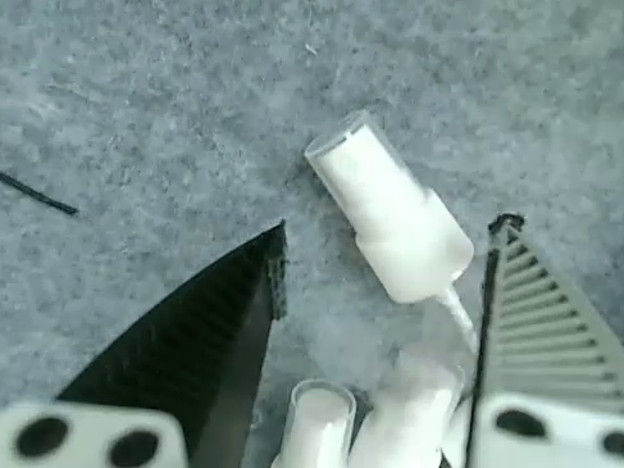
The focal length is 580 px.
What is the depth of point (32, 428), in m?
0.075
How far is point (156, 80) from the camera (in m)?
0.136
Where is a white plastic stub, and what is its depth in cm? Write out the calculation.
Location: (414, 244)
Edges: (357, 232), (421, 186)
Span in the image = sqrt((421 - 357)^2 + (232 - 186)^2) = 79 px
True span ≈ 1.9 cm
Distance = focal length * true span / span in the image = 580 * 1.9 / 79 = 13.9 cm
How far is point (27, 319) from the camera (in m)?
0.155
